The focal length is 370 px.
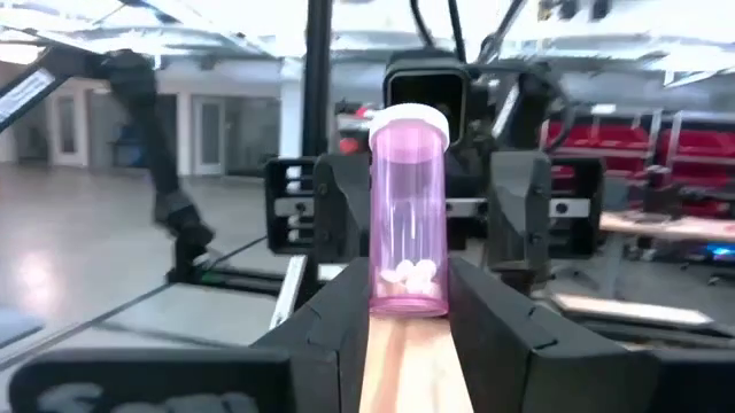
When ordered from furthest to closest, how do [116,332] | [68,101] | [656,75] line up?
[68,101] > [656,75] > [116,332]

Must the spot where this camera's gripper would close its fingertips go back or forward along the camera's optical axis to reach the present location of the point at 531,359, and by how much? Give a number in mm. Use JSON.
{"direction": "back", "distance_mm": 51}

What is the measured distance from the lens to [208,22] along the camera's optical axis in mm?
4513

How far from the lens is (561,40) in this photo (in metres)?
4.073

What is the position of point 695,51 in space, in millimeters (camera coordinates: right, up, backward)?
(3510, 1691, -3962)

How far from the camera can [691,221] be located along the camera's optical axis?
2365 mm

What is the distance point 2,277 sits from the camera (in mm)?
2695

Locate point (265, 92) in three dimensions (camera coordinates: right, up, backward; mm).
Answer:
(-1411, 1585, -5069)

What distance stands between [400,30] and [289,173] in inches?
193.08

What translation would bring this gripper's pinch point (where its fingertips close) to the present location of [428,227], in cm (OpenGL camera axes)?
(0.7, 1.3, -0.1)

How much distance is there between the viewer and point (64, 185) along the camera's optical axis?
525.1 cm

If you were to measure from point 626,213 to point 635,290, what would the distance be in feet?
3.106

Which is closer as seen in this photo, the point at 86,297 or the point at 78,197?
the point at 86,297

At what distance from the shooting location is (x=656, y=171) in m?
3.505

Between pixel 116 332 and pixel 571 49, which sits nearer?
pixel 116 332

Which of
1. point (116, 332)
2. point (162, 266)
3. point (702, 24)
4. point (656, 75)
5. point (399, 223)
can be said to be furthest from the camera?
point (656, 75)

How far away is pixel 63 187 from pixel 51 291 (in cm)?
359.2

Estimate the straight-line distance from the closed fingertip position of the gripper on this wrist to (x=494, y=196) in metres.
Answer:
0.080

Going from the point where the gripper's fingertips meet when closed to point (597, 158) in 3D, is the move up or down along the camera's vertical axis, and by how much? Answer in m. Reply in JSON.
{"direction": "up", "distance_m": 0.044}

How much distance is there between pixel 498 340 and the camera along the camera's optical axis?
0.069m

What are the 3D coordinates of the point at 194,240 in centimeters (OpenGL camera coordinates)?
(-32.9, -6.1, -69.9)

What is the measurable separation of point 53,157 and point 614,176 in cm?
699.0

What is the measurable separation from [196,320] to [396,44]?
12.807ft

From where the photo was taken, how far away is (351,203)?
0.566ft

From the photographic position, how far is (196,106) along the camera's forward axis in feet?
16.708

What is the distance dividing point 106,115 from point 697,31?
7.269m

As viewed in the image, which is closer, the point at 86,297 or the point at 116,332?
the point at 116,332
